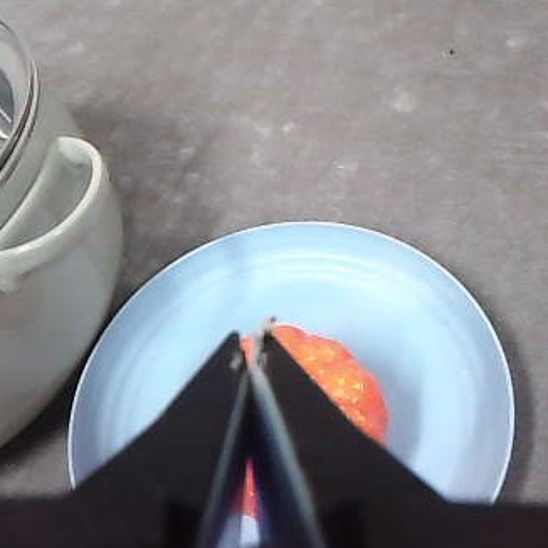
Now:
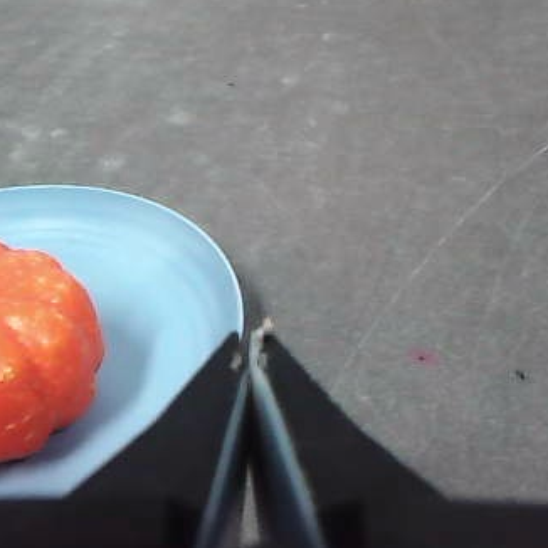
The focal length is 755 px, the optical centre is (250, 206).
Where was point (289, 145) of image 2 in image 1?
[524, 138]
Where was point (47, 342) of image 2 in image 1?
hidden
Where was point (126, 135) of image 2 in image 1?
[355, 128]
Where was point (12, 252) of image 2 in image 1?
[308, 342]
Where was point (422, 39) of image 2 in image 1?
out of view
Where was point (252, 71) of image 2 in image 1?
[473, 31]
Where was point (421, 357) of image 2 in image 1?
out of view
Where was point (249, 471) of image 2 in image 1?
on the gripper
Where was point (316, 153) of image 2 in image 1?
out of view
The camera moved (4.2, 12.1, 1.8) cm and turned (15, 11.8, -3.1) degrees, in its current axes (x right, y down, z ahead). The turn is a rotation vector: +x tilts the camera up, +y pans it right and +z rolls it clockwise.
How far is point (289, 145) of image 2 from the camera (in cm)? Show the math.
In image 1: (524, 138)
Lens distortion: small
With the camera's turn undone = (524, 138) rotated by (-15, -11.8, 3.1) degrees = (358, 346)
Parallax in y = 346 - 145 = 201 px
Pixels from centre = 346 - 206 = 140 px
Depth = (focal length × move down - pixels from centre × move ahead) / parallax = (755 × 12.1 - 140 × 1.8) / 201 = (9135.5 - 252) / 201 = 8883.5 / 201 = 44.2 cm
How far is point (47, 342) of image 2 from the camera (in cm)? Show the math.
In image 1: hidden, so can't triangulate
Depth by eye ≈ 24.3 cm
